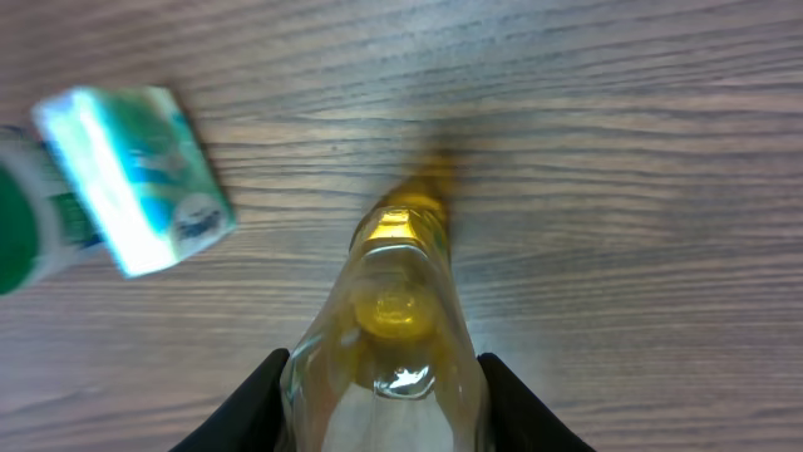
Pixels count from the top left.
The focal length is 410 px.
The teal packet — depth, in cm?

Roughly 15.6 centimetres

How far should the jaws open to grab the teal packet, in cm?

Roughly 5.3 centimetres

